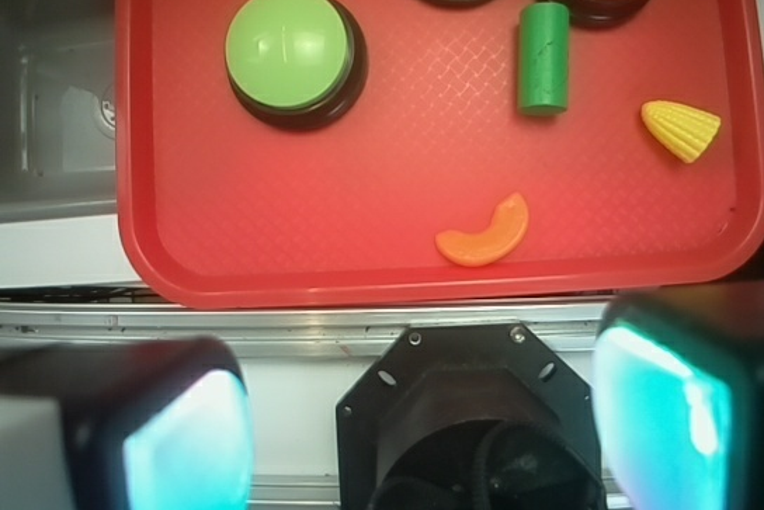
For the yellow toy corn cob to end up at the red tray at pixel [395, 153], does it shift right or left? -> Left
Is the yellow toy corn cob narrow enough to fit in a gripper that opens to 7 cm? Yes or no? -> Yes
